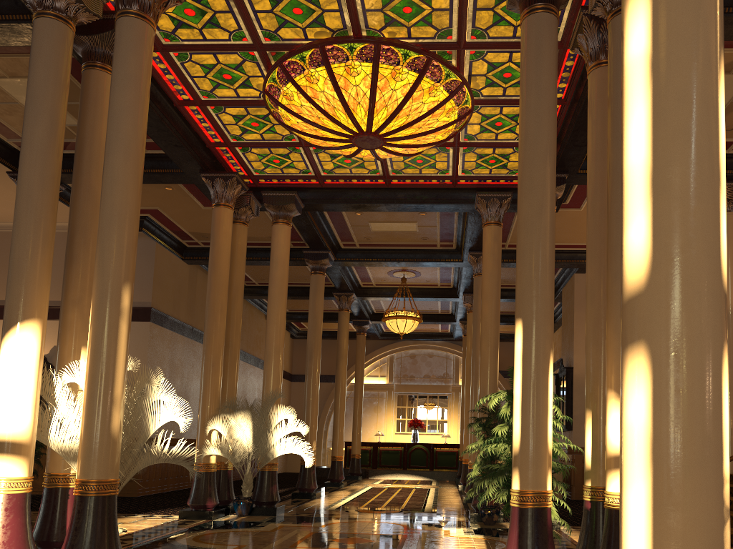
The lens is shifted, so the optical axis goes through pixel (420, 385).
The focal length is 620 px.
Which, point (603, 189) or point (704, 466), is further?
point (603, 189)

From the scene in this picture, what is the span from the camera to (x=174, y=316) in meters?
15.6

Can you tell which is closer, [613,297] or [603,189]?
[613,297]

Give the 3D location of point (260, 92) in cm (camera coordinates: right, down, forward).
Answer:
(-223, -412, 875)

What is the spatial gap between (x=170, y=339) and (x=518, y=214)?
1202 cm

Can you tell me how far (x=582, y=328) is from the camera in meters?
16.3

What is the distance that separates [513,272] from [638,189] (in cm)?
1571

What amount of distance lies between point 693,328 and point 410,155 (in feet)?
27.9

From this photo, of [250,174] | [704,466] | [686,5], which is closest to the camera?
[704,466]

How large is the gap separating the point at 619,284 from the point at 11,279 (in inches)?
219

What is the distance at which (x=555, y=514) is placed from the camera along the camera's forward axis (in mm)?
5882

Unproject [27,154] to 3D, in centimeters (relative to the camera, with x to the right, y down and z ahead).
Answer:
(-369, -219, 588)

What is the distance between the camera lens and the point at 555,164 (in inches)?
226

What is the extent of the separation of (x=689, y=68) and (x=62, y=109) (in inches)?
242

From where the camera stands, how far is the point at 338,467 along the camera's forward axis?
18.5 metres

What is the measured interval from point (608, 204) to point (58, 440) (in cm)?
572

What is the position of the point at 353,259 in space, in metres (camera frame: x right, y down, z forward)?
(-1.60, -3.18, 15.76)

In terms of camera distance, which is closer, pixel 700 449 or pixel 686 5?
pixel 700 449

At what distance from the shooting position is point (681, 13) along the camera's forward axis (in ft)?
7.03

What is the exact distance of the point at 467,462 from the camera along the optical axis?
60.3 ft

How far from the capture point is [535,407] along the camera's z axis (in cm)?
543

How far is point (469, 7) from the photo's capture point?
696 cm

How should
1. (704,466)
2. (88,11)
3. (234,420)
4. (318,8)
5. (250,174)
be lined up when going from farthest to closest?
(250,174), (234,420), (318,8), (88,11), (704,466)
